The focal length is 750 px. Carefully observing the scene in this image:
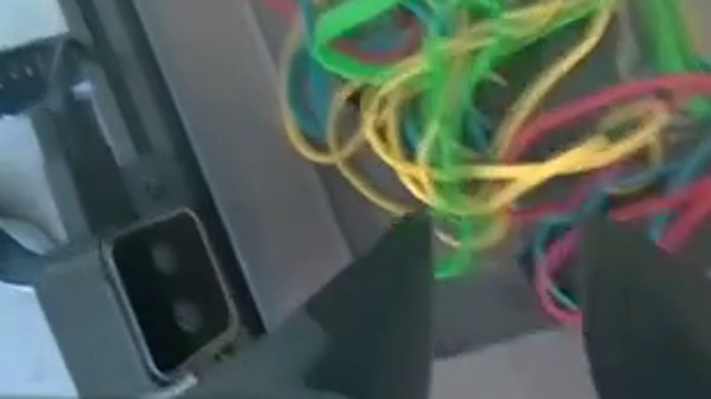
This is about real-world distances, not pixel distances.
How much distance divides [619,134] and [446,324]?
90mm

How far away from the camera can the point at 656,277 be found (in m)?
0.08

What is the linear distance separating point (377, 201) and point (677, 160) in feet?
0.29

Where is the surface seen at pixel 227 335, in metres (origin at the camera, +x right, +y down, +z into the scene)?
(-0.037, 0.040, 0.233)

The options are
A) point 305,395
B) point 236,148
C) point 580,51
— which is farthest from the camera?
point 236,148

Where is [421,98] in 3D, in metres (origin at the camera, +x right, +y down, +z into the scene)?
(0.017, -0.025, 0.185)

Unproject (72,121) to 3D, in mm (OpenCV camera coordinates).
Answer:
(-81, -23, 226)

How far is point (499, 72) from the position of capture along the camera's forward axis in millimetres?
179

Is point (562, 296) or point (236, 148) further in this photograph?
point (236, 148)

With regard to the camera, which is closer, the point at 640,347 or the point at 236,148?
the point at 640,347

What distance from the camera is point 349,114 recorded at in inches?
8.46

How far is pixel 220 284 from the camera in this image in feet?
0.78

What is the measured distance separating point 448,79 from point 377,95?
2.0 cm

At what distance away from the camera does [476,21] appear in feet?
0.57

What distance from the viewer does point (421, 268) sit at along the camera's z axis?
0.271ft

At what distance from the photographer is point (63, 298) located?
0.21 metres

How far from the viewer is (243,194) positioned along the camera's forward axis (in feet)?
0.82

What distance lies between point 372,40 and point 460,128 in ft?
0.10

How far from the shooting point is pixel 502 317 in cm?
23.5

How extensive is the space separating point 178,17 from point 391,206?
0.299 ft

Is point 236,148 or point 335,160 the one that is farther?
point 236,148

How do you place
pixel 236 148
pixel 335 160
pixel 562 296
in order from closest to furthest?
pixel 562 296 → pixel 335 160 → pixel 236 148

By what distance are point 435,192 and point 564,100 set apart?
40mm
